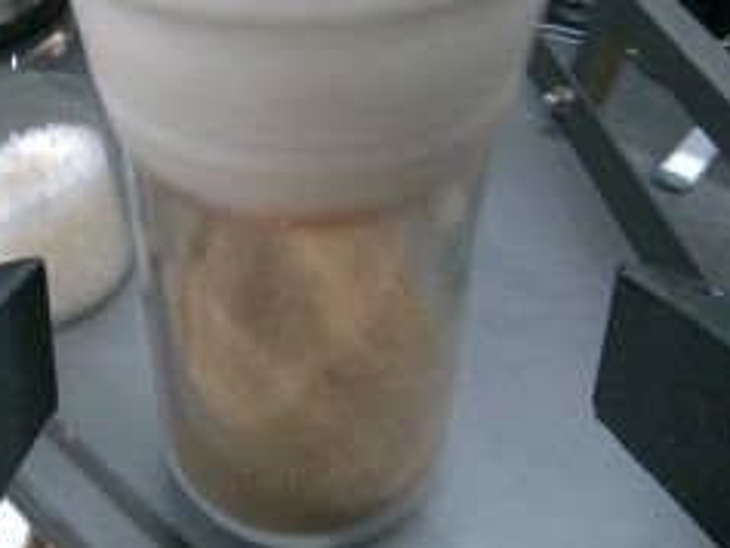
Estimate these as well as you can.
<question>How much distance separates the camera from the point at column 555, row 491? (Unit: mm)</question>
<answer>224</answer>
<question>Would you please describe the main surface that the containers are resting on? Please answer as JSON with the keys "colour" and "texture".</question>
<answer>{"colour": "grey", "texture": "smooth"}</answer>
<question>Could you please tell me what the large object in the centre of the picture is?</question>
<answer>A clear jar with a white lid</answer>
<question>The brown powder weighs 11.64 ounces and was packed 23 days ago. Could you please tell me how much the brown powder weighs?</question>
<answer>The brown powder weighs 11.64 ounces.</answer>
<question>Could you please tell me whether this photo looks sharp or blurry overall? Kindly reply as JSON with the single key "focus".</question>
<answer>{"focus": "blurry"}</answer>
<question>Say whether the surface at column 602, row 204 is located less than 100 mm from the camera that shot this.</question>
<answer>no</answer>
